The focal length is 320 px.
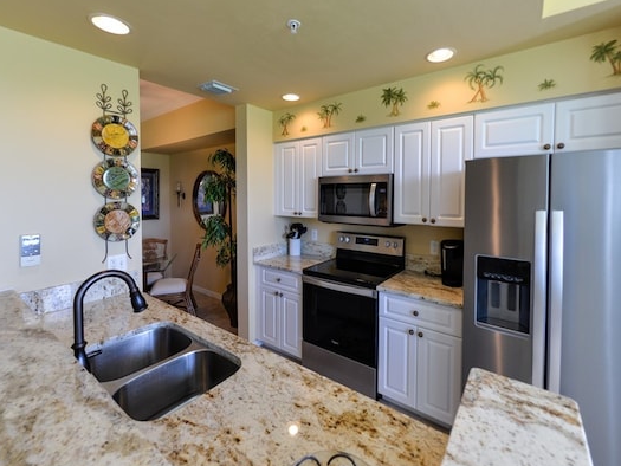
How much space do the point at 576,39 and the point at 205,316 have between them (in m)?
4.31

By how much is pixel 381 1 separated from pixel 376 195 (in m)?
1.33

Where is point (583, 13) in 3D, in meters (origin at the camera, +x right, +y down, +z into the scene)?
(1.33, -1.06, 1.59)

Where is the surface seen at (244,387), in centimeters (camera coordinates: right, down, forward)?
(-22, 51, 105)

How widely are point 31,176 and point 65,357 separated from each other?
1335 millimetres

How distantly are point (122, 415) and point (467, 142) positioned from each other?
2.32 metres

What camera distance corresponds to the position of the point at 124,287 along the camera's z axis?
6.81ft

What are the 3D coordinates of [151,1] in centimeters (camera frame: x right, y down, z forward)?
(-71, -103, 146)

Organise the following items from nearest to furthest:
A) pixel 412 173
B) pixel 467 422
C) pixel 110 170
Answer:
pixel 467 422
pixel 110 170
pixel 412 173

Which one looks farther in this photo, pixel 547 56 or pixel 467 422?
pixel 547 56

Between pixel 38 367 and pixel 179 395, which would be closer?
pixel 38 367

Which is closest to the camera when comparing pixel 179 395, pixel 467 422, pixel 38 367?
pixel 467 422

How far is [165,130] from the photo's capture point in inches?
164

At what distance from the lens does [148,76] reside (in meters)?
2.30

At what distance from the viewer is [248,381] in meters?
1.08

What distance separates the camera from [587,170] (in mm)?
1439

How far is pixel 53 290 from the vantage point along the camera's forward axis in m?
1.86

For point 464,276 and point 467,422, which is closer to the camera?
point 467,422

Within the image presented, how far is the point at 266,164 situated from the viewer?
3253 mm

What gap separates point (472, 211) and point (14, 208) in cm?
247

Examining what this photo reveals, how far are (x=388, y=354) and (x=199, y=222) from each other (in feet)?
11.6

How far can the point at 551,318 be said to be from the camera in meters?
1.54

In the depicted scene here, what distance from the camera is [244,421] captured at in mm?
889
